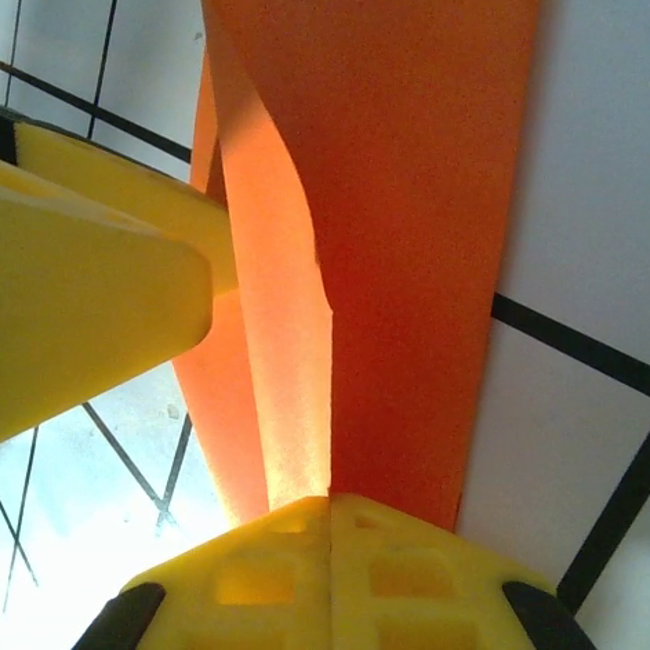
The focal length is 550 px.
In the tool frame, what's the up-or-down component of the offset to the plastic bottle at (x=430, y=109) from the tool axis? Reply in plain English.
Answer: This photo doesn't show any plastic bottle.
